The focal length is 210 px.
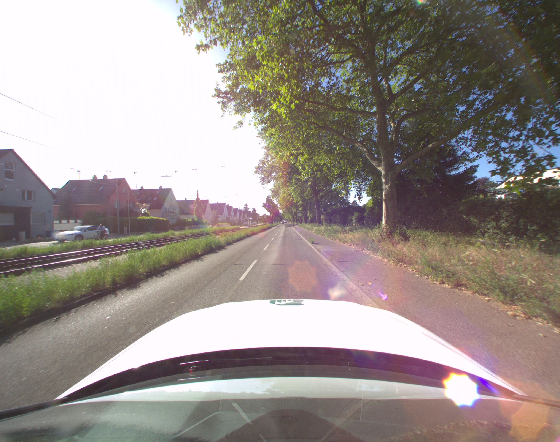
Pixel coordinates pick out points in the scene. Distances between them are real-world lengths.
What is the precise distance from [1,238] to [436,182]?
131 ft

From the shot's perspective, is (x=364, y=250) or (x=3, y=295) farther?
(x=364, y=250)

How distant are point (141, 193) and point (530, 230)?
219 ft

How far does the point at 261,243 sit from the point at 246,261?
280 inches

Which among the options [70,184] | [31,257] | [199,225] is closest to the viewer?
[31,257]

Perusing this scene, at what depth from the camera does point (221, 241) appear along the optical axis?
1299 centimetres

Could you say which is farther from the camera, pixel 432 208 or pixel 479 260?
pixel 432 208

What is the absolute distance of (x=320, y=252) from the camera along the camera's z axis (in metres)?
9.99

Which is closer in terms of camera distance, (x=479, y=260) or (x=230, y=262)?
(x=479, y=260)

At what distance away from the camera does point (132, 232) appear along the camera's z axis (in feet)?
111

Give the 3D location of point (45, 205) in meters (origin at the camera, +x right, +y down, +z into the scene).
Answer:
(-30.28, -1.80, 26.66)

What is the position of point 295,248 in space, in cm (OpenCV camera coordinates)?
(65, 166, 1220)

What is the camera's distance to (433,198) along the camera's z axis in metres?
14.3

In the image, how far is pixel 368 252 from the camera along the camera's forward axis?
28.7 feet

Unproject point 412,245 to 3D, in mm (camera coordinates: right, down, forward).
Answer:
(4698, 951, 7681)

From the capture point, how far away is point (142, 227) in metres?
35.7

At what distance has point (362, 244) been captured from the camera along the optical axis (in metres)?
9.96

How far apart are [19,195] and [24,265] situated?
23733 mm

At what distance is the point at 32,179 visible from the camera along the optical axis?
83.1ft

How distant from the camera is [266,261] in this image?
8393 mm

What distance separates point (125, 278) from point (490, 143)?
29.3 feet

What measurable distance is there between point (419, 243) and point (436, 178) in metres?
12.2

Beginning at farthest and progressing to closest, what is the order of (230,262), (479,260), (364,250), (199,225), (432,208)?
(199,225) > (432,208) > (364,250) > (230,262) > (479,260)
